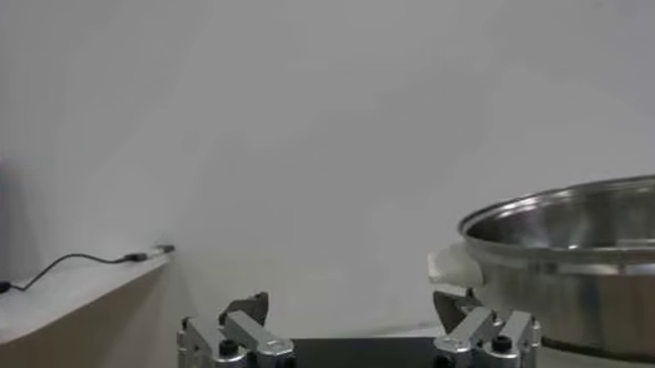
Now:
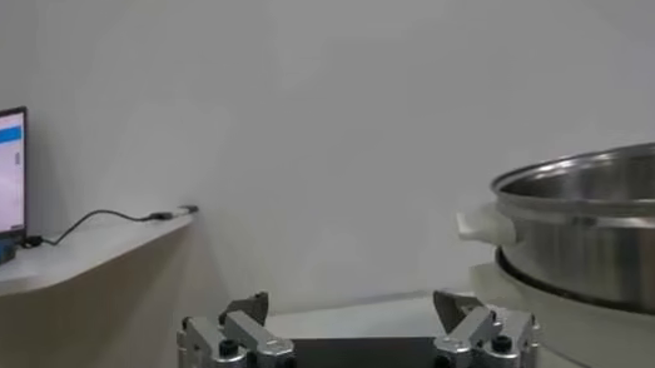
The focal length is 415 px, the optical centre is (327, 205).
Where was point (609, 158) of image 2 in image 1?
[568, 195]
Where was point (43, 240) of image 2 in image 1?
[11, 286]
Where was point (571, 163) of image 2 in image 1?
[533, 200]
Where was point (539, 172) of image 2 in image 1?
[504, 210]
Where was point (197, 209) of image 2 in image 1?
[173, 249]
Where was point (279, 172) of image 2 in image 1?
[256, 210]
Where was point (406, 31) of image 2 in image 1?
[377, 73]
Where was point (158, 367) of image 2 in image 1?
out of view
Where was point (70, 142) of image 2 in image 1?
[43, 183]
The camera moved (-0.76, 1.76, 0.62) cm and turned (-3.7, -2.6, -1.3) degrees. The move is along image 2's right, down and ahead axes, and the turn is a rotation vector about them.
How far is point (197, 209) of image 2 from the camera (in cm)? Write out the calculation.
In image 1: (173, 249)
Lens distortion: small
Without the rotation = (173, 249) rotated by (3.7, 2.6, 1.3) degrees = (194, 218)
Disparity in y = 218 - 209 = 9 px, too small to triangulate
Estimated depth ≈ 75.4 cm
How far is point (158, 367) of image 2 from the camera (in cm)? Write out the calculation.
In image 1: out of view, so can't triangulate
Estimated depth ≈ 82.8 cm
